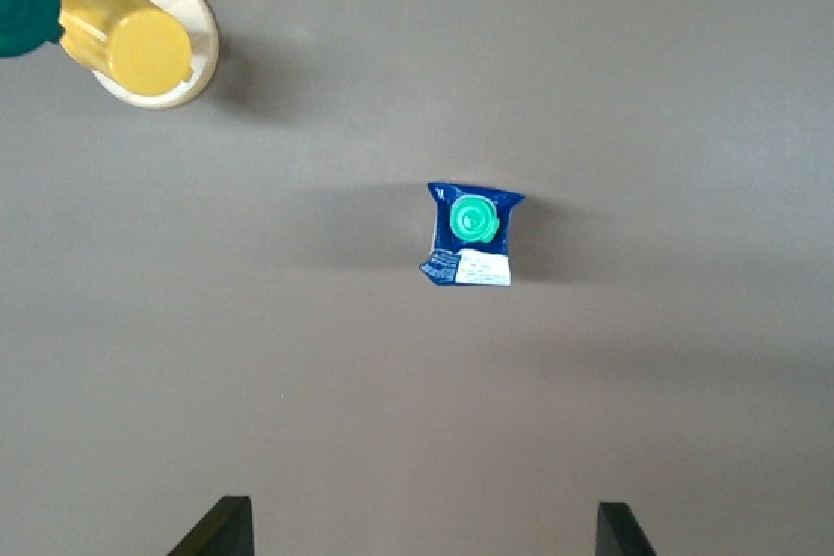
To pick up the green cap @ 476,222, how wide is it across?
3 cm
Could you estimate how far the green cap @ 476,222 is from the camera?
41 cm
